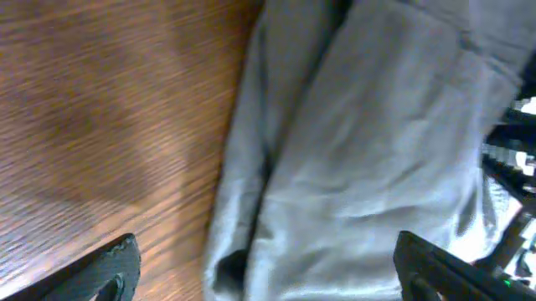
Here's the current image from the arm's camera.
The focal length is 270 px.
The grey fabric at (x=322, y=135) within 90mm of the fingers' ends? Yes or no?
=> yes
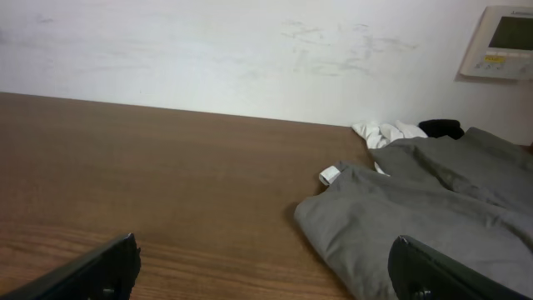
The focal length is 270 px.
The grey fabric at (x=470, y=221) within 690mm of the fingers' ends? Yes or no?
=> yes
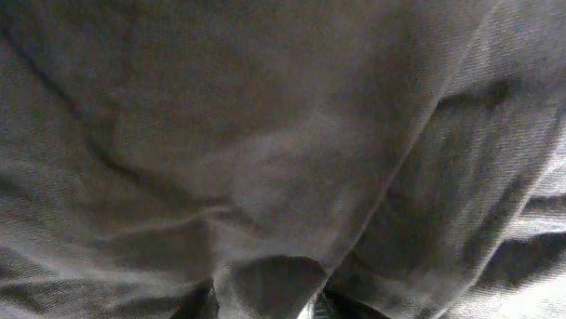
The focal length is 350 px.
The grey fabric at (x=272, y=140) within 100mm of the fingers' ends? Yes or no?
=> yes
